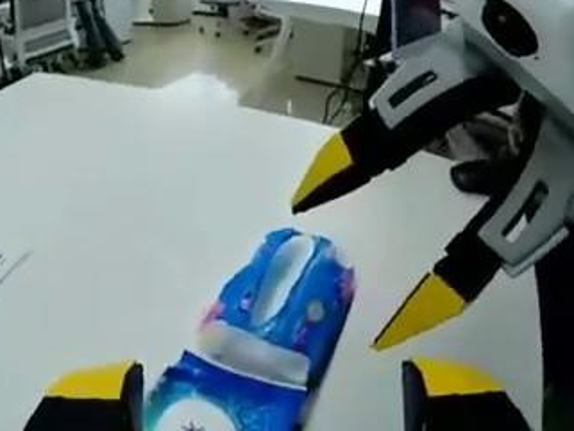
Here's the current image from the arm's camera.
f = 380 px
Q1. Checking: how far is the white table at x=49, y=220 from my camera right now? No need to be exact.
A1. Somewhere near 0.41 metres.

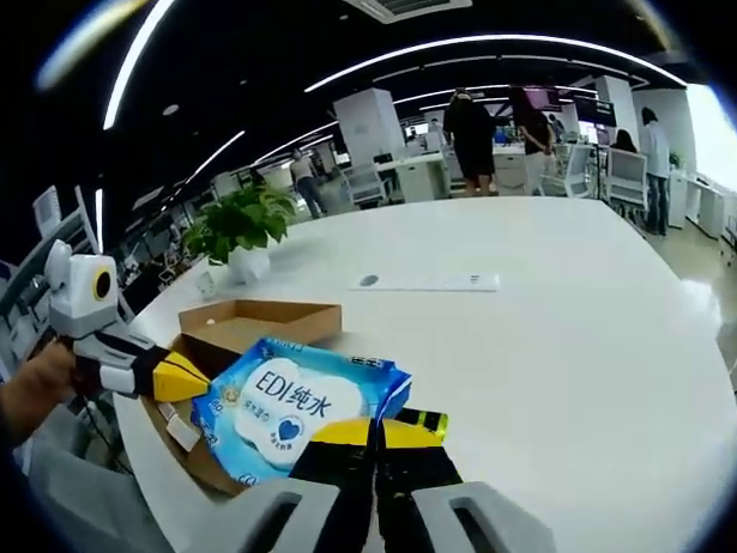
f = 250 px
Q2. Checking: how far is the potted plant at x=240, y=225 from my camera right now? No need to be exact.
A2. Somewhere near 0.66 metres.

